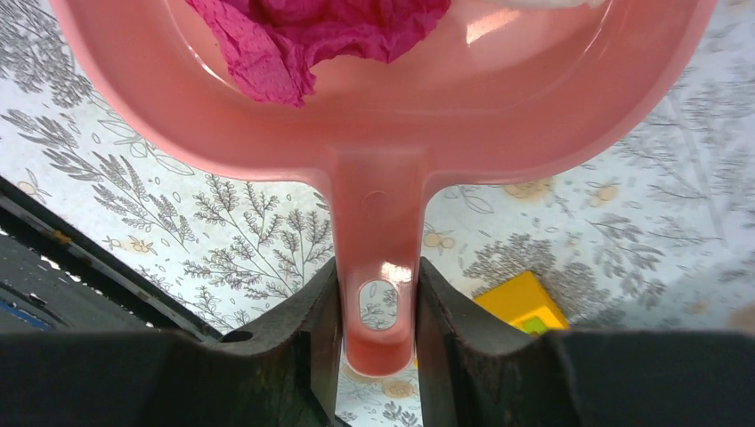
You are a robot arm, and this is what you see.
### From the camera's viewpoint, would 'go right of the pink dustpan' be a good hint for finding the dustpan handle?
no

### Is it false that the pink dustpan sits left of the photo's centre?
yes

